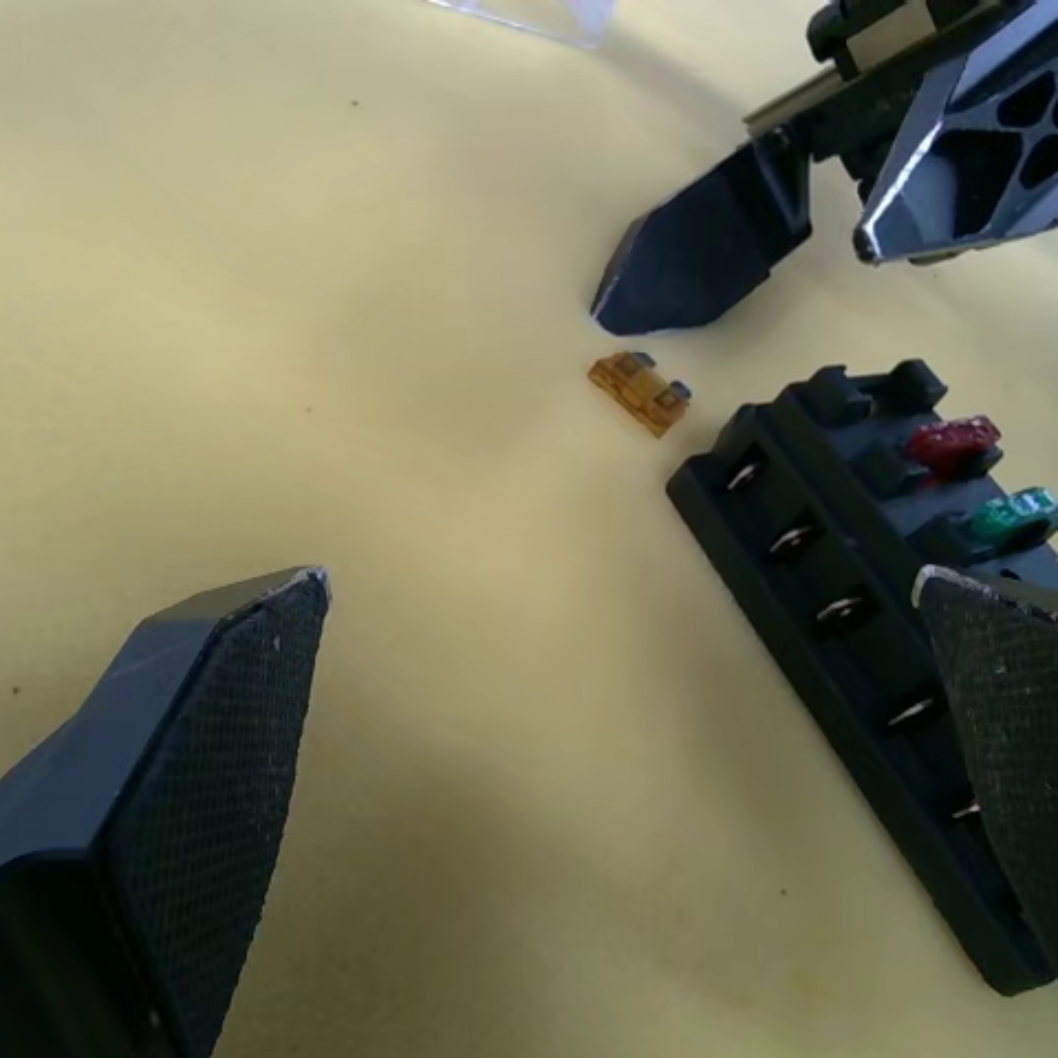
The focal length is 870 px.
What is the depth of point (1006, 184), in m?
0.14
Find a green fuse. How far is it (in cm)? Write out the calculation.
Position in the image: (1010, 516)
Edge pixels: (973, 535), (1051, 493)
Span in pixels = √((1051 − 973)² + (535 − 493)²) = 89 px
Actual span ≈ 1.5 cm
Depth = focal length × actual span / span in pixels = 870 × 1.5 / 89 = 14.7 cm
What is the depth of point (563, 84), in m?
0.23
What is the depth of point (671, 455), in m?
0.17
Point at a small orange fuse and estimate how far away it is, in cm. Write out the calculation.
Position in the image: (657, 402)
Edge pixels: (608, 357), (678, 417)
Span in pixels = √((678 − 608)² + (417 − 357)²) = 92 px
Actual span ≈ 1.9 cm
Depth = focal length × actual span / span in pixels = 870 × 1.9 / 92 = 18.0 cm
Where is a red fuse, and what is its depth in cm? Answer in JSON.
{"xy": [942, 446], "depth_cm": 15.3}
